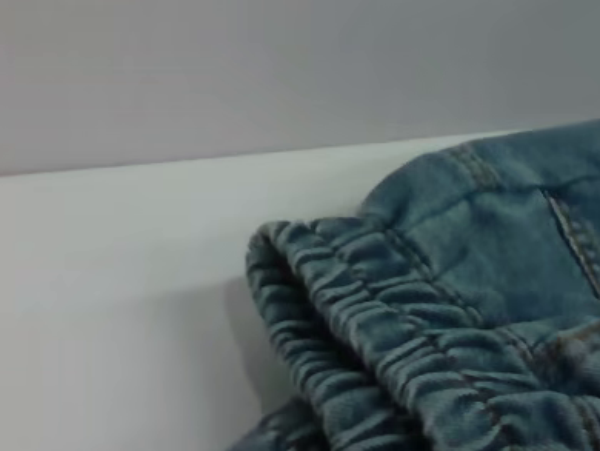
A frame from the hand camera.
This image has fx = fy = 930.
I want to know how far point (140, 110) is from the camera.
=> 315 mm.
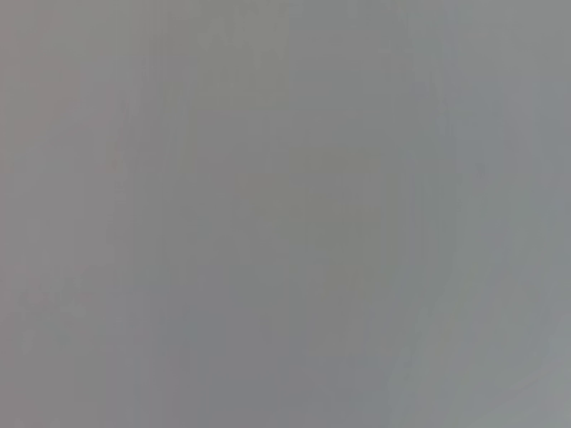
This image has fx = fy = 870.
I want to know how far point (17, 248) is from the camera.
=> 382 mm.
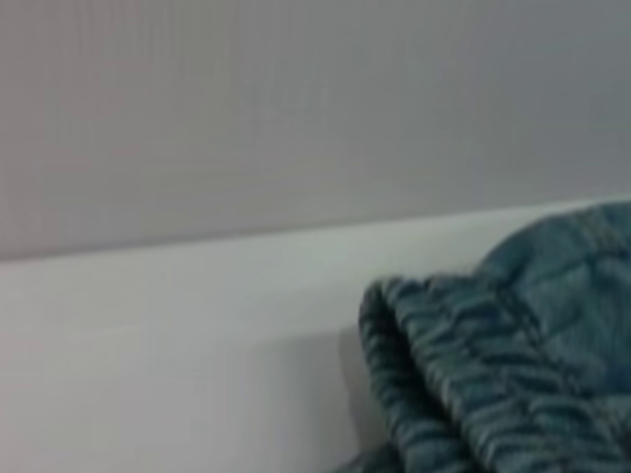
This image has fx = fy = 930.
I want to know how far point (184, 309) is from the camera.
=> 296 mm.
